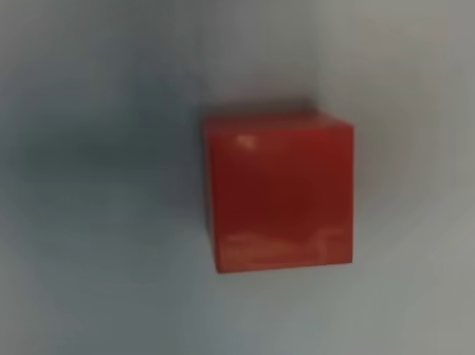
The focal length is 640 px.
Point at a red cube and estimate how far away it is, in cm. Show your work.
Position in the image: (280, 169)
Edges: (208, 195), (352, 187)
Apparent size = sqrt((352 - 208)^2 + (195 - 187)^2) = 144 px
True size: about 4.1 cm
Depth = focal length * true size / apparent size = 640 * 4.1 / 144 = 18.2 cm
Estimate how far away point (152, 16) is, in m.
0.212
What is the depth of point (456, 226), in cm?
24.1
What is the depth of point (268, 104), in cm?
22.3
